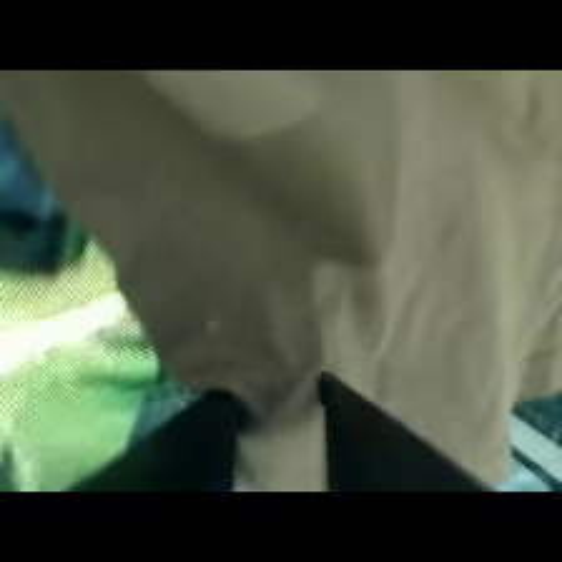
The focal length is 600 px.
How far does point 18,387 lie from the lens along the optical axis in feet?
0.594
